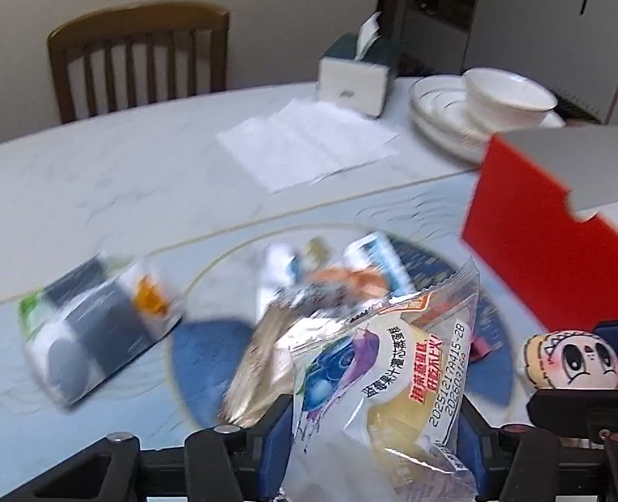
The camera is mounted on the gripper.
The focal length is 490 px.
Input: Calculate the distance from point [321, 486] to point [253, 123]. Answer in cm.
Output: Somewhere around 50.4cm.
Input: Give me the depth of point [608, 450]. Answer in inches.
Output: The camera is 3.1in from point [608, 450].
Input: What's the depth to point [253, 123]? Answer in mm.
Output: It's roughly 570mm from the lens.
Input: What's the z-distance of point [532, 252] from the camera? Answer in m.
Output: Somewhere near 0.346m.
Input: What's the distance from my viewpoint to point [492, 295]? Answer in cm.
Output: Point [492, 295] sits about 37.7cm away.
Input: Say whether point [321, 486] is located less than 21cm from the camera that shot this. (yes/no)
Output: yes
